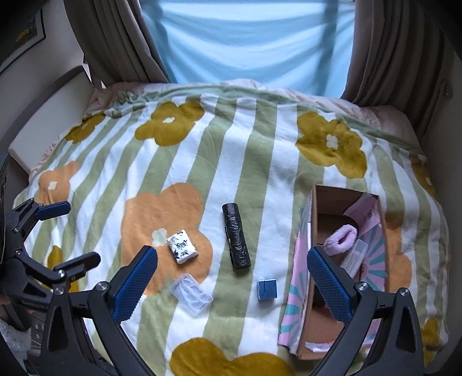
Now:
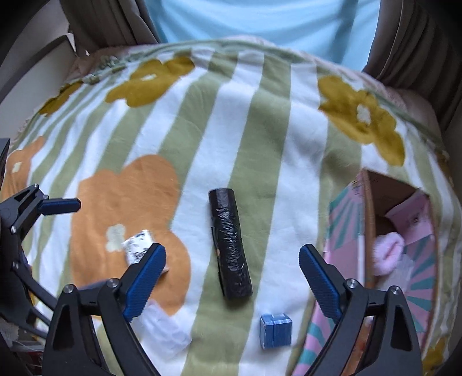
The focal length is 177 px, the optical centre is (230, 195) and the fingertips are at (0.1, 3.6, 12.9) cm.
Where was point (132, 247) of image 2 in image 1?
[174, 240]
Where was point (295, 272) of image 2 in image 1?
[277, 252]
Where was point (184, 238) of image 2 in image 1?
[207, 234]
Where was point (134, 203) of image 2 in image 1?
[172, 214]
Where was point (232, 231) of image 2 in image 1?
[237, 227]
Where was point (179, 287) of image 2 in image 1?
[206, 264]
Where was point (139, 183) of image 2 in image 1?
[174, 201]
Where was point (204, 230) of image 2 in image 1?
[220, 229]
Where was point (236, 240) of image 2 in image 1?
[240, 232]
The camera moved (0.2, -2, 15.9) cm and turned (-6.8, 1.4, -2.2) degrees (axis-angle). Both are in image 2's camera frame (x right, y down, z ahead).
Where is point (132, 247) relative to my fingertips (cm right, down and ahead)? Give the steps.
Match in image 1: (174, 240)
Lens distortion: too large to triangulate
Depth by eye ~ 20.4 cm
Right of the camera ~ -13.3 cm
Down from the camera ~ 7.0 cm
Offset = (right, down, depth) - fingertips = (-13.3, 7.0, 20.4) - (0.1, 3.6, 12.9) = (-13.4, 3.4, 7.5) cm
If I closed now, would that point be between the fingertips? no
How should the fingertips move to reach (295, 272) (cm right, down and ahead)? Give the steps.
Match in image 1: (277, 252)
Lens distortion: too large to triangulate
Depth by eye ~ 20.8 cm
Right of the camera ~ 8.6 cm
Down from the camera ~ 10.3 cm
Offset = (right, down, depth) - fingertips = (8.6, 10.3, 20.8) - (0.1, 3.6, 12.9) = (8.5, 6.7, 7.9) cm
If I closed now, would that point be between the fingertips? no
